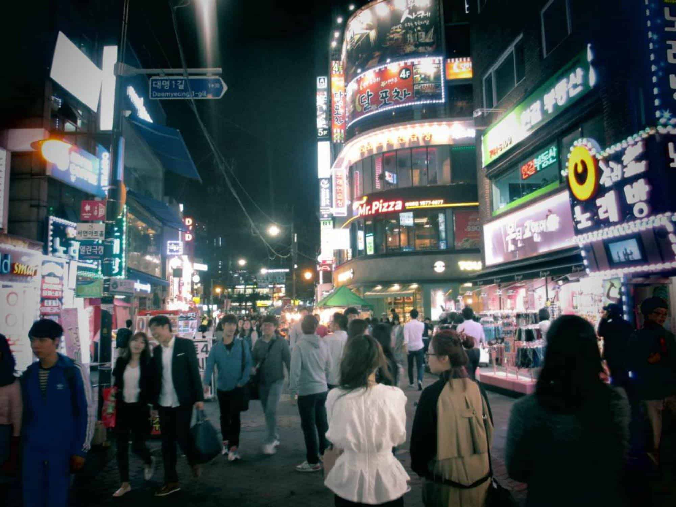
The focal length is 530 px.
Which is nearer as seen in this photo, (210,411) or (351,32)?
(210,411)

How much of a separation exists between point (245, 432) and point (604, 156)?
8065mm

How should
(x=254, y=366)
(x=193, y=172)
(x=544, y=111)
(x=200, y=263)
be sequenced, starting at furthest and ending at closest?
1. (x=200, y=263)
2. (x=193, y=172)
3. (x=544, y=111)
4. (x=254, y=366)

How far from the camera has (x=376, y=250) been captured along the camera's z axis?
34.2 metres

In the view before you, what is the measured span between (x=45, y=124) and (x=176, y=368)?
429 inches

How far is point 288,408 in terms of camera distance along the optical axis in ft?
40.6

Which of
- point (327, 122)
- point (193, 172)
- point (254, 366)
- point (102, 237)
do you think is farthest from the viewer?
point (327, 122)

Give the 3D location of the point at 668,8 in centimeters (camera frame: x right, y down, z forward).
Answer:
(540, -400, 868)

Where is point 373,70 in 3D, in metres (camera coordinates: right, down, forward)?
(2.23, -11.57, 33.53)

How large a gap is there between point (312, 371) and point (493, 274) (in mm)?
11685

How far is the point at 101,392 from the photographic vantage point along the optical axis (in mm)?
9258

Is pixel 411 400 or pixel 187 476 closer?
pixel 187 476

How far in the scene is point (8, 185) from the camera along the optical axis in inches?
523

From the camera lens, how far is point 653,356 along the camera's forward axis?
6277mm

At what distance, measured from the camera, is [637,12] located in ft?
30.5

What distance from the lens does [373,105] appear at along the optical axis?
33.5 meters

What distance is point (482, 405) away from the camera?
3.48 meters

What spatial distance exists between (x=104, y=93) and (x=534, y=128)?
1360cm

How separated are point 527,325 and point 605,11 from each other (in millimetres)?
7016

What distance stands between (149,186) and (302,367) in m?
26.0

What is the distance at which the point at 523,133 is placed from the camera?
50.7ft

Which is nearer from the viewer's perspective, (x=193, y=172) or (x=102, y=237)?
(x=102, y=237)

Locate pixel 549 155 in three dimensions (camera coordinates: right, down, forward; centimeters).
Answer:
(584, -271, 1466)
